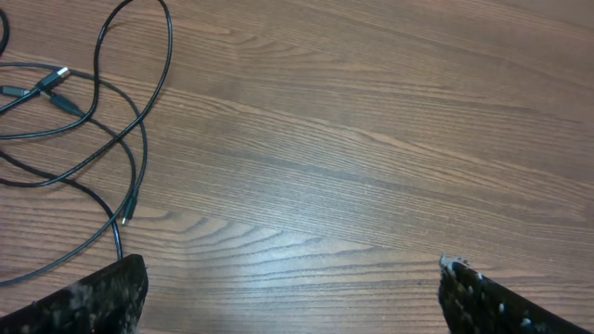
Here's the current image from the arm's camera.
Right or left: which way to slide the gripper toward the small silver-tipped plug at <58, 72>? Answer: Left.
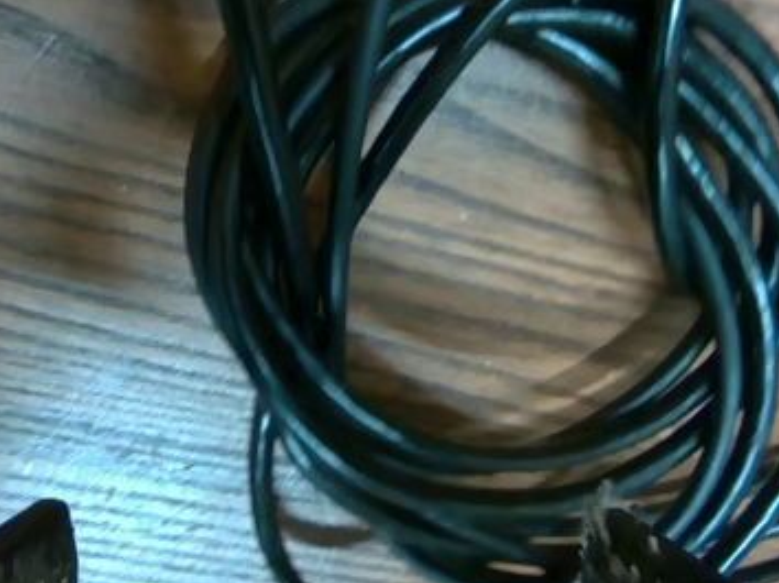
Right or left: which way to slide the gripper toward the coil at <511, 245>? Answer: Right.
